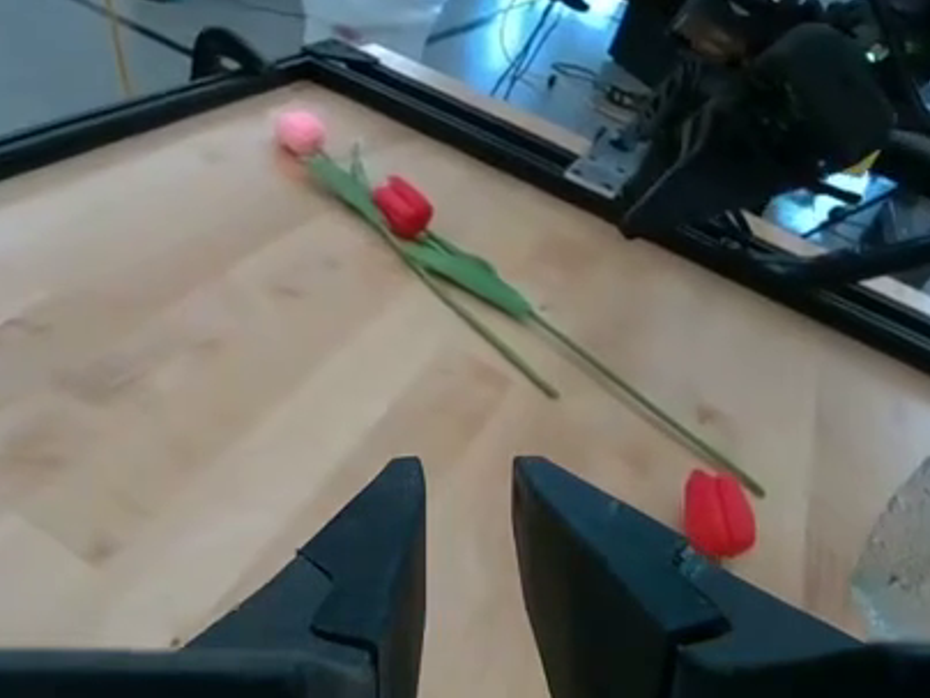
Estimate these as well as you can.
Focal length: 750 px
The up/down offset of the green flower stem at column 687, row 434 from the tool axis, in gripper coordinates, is 14 cm down.
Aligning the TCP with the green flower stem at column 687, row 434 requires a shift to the right.
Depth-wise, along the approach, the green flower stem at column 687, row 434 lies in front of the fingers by 33 cm.
